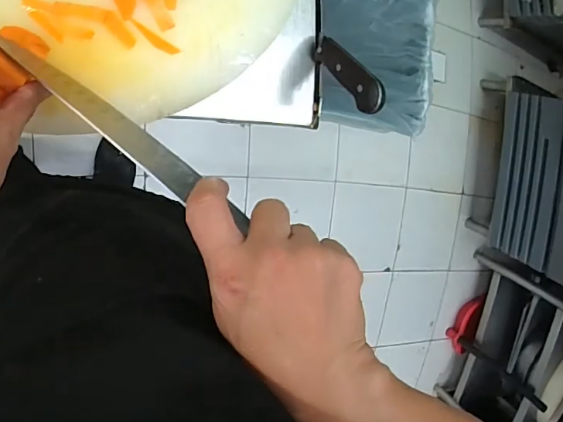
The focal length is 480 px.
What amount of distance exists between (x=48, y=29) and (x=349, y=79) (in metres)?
0.259

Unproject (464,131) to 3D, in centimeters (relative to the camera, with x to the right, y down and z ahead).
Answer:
(69.1, -30.6, 164.8)

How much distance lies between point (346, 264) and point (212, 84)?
169mm

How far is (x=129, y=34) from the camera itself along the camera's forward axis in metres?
0.313

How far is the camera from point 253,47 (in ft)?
1.150

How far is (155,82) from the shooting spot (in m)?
0.328

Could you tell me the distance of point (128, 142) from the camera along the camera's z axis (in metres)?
0.282

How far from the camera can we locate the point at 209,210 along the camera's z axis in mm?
264

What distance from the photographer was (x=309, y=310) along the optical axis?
25.2 cm

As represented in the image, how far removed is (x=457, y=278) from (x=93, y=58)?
1669 millimetres

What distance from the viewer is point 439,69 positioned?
154.3 centimetres

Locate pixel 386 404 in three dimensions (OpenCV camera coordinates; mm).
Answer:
(68, 106, 259)

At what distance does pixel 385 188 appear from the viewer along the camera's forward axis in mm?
1534

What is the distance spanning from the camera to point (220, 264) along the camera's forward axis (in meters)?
0.258

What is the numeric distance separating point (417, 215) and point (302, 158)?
1.581 ft

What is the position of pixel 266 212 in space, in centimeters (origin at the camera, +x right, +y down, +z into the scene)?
(-0.9, 0.1, 29.4)
